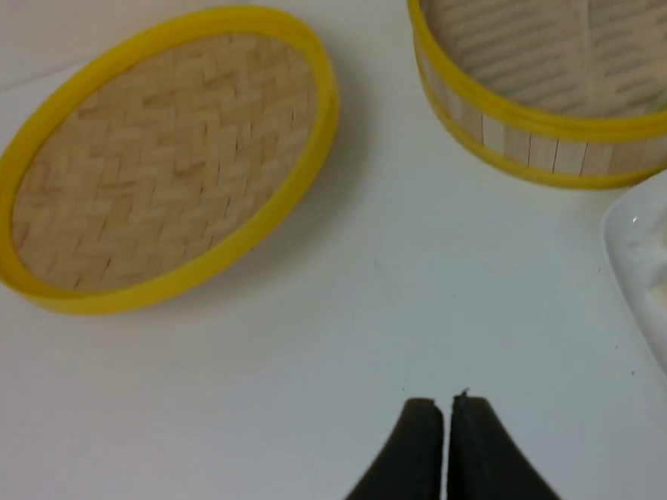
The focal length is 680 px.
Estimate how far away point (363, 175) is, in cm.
48.8
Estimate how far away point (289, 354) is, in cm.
44.3
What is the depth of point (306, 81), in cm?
45.5
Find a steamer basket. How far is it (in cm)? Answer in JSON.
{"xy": [550, 71], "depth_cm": 46.5}
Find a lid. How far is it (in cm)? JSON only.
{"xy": [159, 166], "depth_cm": 48.4}
